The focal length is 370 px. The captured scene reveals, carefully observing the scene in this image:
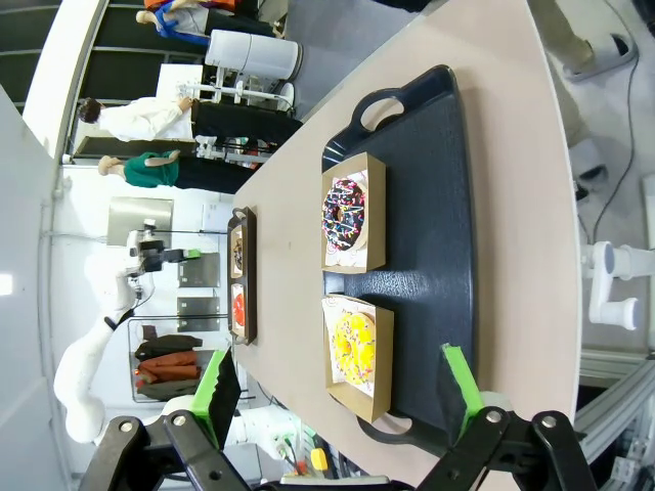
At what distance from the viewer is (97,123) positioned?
2150 millimetres

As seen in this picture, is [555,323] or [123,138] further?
[123,138]

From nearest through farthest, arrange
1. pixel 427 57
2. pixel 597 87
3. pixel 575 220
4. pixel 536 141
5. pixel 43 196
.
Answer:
pixel 575 220 → pixel 536 141 → pixel 427 57 → pixel 597 87 → pixel 43 196

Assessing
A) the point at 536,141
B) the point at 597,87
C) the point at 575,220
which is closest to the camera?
the point at 575,220

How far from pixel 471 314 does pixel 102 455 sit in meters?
0.291

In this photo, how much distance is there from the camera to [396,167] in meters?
0.434

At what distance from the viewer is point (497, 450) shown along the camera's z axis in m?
0.083

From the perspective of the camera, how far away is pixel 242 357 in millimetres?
1132

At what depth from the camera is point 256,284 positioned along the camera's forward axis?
3.223ft

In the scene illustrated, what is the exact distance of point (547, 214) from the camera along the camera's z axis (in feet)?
0.853

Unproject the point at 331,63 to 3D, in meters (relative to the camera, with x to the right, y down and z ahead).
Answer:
(0.015, -1.410, 2.514)

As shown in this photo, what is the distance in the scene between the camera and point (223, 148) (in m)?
3.200

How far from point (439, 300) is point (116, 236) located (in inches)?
169.98

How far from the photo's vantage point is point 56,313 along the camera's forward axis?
3367mm

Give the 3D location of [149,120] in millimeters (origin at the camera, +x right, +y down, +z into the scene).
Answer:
(-1153, -864, 2101)

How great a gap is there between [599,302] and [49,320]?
14.985 feet

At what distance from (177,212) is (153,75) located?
1961mm

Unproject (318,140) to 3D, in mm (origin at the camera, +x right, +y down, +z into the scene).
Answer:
(-18, -204, 647)

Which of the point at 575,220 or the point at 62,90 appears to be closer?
the point at 575,220

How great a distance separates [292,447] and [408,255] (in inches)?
35.48

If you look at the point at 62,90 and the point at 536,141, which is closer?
the point at 536,141

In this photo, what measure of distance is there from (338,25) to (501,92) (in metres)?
2.649

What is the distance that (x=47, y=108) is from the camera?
325.7 centimetres
